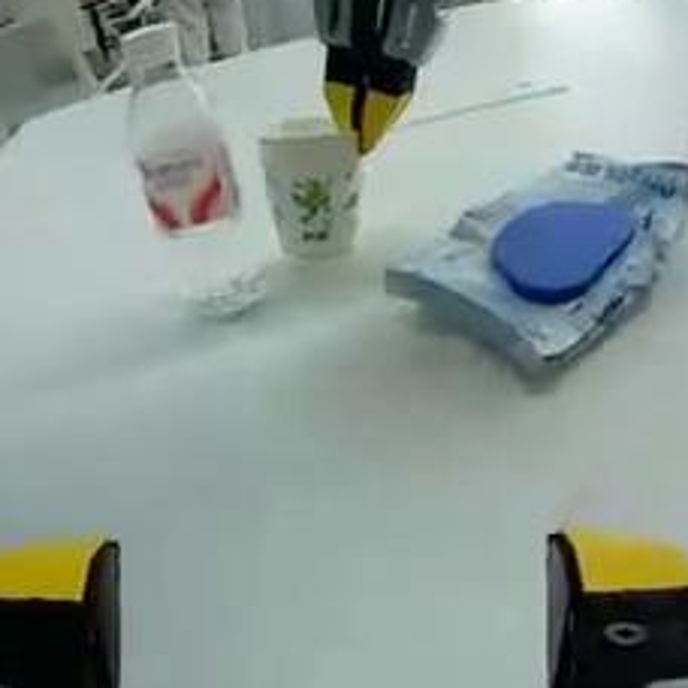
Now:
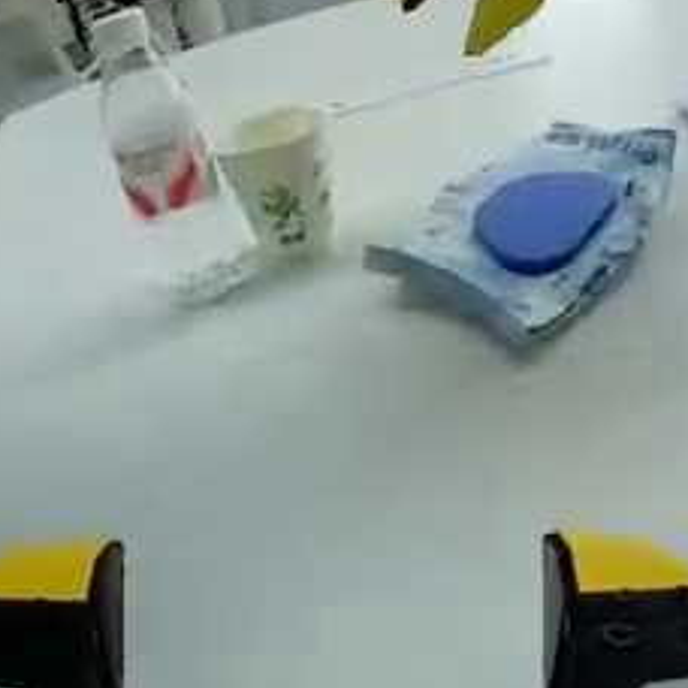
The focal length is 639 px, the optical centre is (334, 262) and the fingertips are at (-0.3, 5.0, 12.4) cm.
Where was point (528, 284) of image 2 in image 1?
[544, 312]
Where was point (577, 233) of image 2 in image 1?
[594, 264]
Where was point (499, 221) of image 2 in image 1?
[517, 249]
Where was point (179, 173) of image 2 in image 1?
[203, 189]
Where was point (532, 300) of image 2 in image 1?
[548, 329]
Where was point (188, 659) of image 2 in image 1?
[194, 666]
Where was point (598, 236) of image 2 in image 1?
[615, 268]
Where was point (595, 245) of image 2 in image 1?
[612, 277]
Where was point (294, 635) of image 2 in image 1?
[300, 646]
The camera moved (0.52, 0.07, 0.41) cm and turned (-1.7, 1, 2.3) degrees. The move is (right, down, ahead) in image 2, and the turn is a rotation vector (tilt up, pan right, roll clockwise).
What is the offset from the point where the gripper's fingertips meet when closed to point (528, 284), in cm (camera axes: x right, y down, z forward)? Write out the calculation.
Match in image 1: (544, 312)
Lens distortion: small
Without the rotation = (544, 312) rotated by (1.7, -1, -2.3) degrees = (533, 285)
Shift in x = 533 - 528 = 5 px, too small to triangulate
Estimated depth ≈ 31.9 cm
Right of the camera ≈ 10.0 cm
Down from the camera ≈ 1.1 cm
From the fingertips = (right, down, depth) - fingertips = (10.0, 1.1, 31.9) - (-0.3, 5.0, 12.4) = (10.3, -3.9, 19.5) cm
Between the fingers? no
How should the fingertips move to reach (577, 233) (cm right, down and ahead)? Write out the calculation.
Match in image 1: (594, 264)
Lens distortion: too large to triangulate
Estimated depth ≈ 33.9 cm
Right of the camera ≈ 13.6 cm
Down from the camera ≈ -1.6 cm
From the fingertips = (right, down, depth) - fingertips = (13.6, -1.6, 33.9) - (-0.3, 5.0, 12.4) = (13.9, -6.6, 21.5) cm
Between the fingers? no
